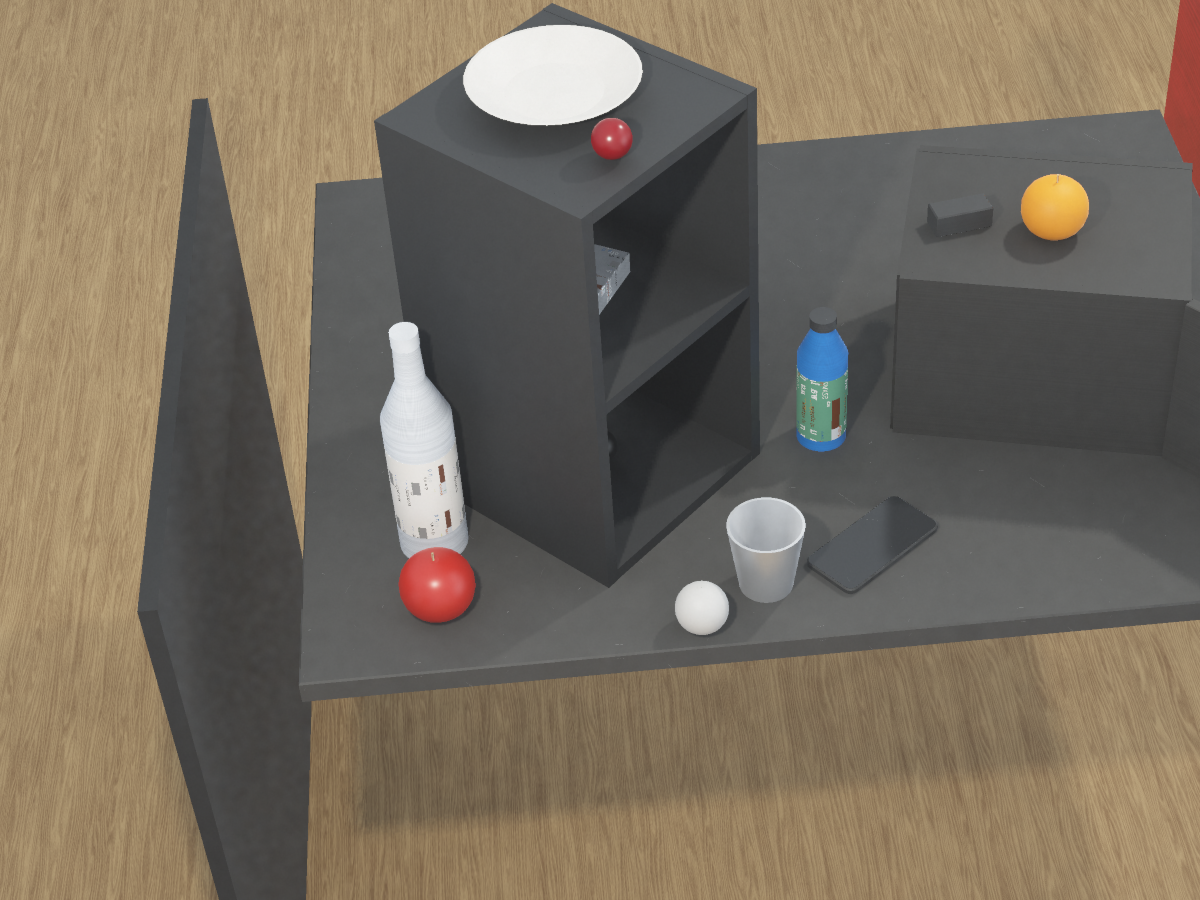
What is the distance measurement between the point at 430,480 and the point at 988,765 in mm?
1243

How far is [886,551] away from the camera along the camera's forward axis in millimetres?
2430

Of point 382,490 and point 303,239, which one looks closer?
point 382,490

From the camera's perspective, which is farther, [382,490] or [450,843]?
[450,843]

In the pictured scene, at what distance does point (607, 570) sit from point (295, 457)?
154.1 centimetres

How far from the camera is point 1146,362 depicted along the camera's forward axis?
2.440 meters

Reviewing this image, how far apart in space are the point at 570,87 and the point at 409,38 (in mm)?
2639

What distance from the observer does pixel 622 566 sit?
242.8 cm

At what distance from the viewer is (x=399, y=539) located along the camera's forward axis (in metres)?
2.480

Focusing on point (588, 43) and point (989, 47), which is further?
point (989, 47)

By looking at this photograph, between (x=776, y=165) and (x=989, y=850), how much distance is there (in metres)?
1.011

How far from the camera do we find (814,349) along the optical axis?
247.5cm

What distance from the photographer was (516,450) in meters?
2.393

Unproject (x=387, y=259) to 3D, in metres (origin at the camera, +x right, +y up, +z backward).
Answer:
(-0.271, 0.243, -2.869)

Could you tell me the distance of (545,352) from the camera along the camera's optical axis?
2251mm

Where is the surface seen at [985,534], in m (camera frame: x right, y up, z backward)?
(0.421, -0.092, -2.452)

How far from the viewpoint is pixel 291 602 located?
330.4cm

